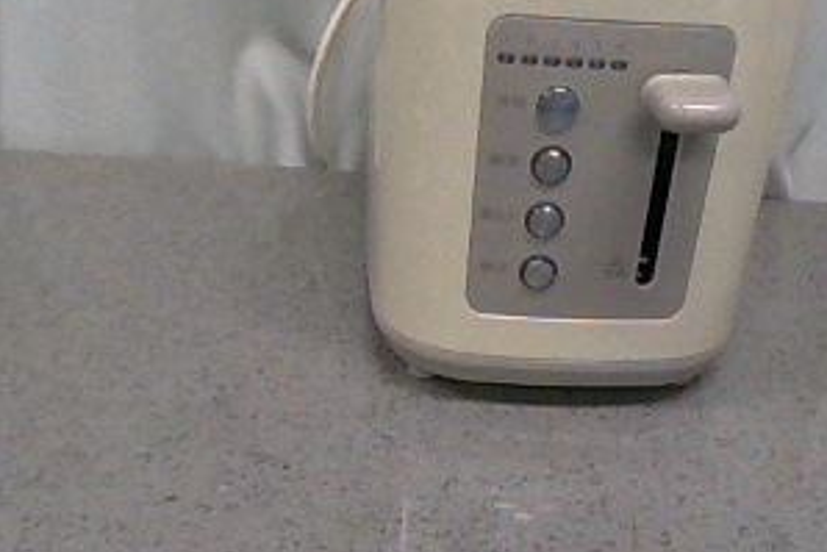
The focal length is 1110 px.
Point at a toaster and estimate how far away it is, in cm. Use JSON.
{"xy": [589, 4], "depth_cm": 37.5}
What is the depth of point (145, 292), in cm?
53.6
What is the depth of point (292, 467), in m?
0.423
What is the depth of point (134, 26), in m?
0.648
